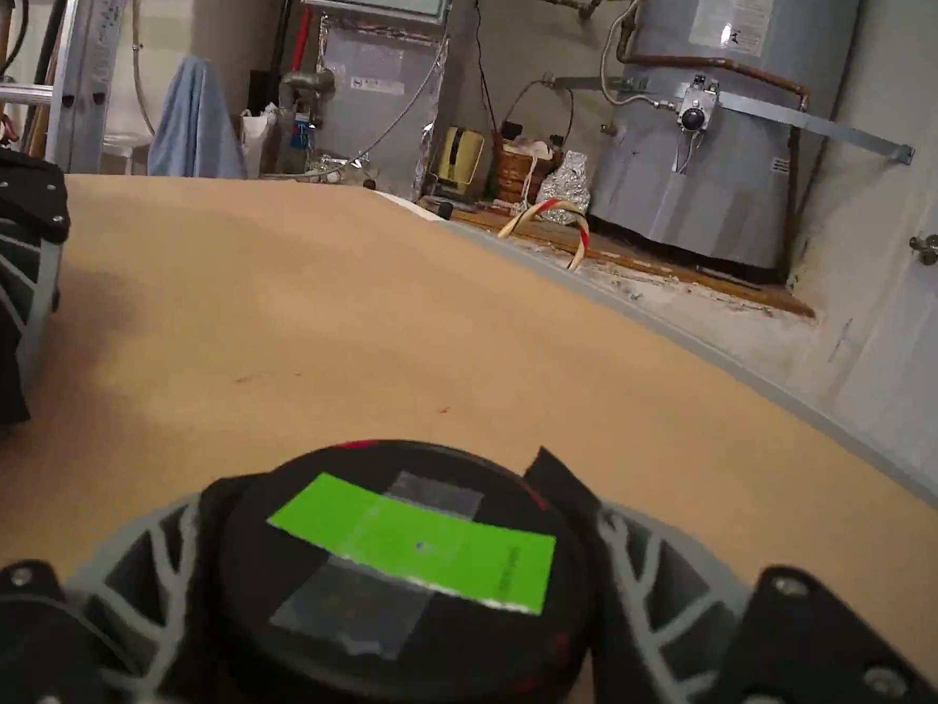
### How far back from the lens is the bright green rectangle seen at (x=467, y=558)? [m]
It's about 0.088 m away.

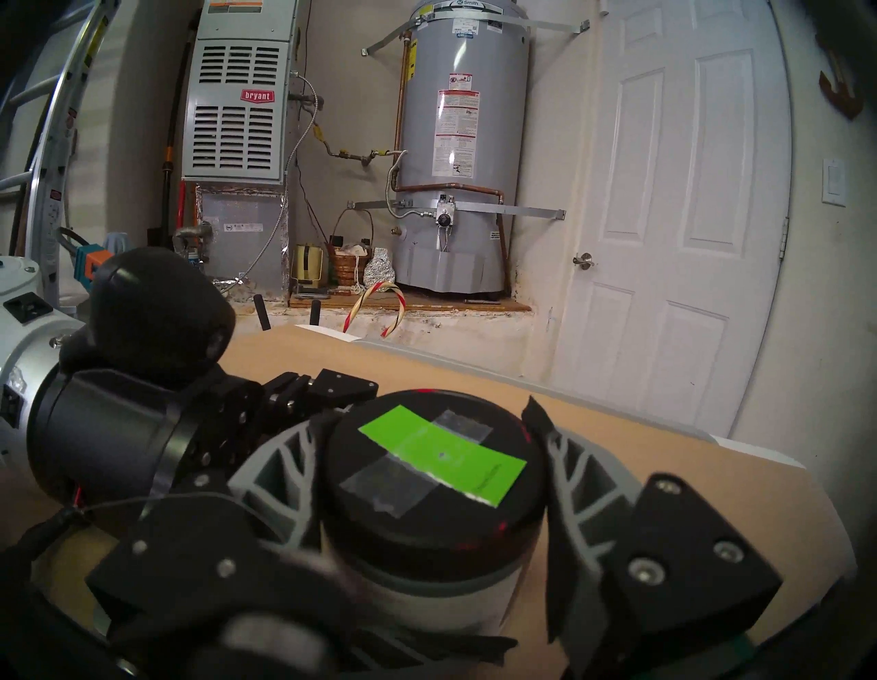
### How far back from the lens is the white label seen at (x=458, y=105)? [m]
It's about 1.393 m away.

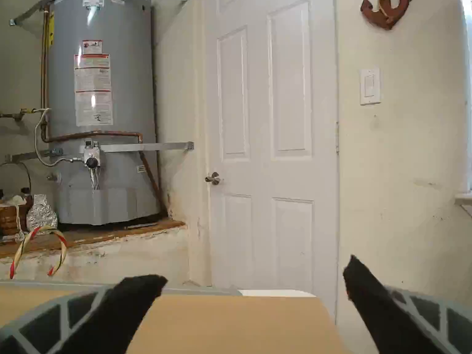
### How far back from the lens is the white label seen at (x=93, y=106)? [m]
It's about 1.511 m away.

